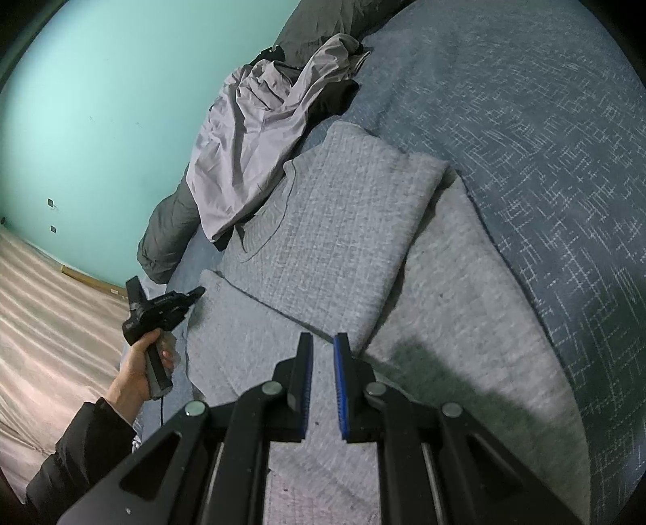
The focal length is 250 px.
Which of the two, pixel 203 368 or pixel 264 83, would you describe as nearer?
pixel 203 368

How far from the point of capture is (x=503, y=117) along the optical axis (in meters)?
0.129

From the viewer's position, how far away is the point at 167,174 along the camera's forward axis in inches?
39.82

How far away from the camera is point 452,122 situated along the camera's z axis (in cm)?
17.1

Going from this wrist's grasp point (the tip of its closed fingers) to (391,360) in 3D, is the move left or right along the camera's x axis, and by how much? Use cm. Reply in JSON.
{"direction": "right", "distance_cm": 4.2}

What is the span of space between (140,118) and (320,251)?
123.8 cm

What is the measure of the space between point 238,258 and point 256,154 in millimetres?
227

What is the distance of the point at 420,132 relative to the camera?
0.198 meters

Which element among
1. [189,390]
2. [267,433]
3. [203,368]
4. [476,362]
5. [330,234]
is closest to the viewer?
[267,433]

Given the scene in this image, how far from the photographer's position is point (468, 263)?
113 millimetres

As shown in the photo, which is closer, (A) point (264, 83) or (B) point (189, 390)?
(B) point (189, 390)

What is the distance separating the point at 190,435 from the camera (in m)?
0.054

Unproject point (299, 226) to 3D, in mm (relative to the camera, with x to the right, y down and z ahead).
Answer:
(-25, -56, 268)

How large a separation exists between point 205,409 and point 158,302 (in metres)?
0.375

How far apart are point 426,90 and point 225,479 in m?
0.345

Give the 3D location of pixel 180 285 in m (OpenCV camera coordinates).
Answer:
(-0.544, 0.033, 0.840)

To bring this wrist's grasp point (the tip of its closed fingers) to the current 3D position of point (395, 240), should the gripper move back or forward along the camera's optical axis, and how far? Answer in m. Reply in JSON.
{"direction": "forward", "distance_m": 0.022}

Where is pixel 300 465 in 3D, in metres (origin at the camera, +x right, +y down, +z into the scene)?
(-0.017, 0.146, 0.151)

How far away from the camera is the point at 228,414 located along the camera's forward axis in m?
0.071

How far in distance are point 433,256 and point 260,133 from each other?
19.21 inches

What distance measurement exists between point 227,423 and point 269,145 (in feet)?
1.618

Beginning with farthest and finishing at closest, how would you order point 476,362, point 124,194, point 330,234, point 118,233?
point 118,233 → point 124,194 → point 330,234 → point 476,362

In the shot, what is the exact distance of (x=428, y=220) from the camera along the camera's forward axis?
150 mm

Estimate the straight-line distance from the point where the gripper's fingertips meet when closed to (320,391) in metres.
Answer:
0.057

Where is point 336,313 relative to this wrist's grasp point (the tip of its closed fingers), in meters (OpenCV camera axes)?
(0.010, -0.010, 0.054)

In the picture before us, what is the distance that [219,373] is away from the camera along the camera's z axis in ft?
1.001

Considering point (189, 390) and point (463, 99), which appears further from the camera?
point (189, 390)
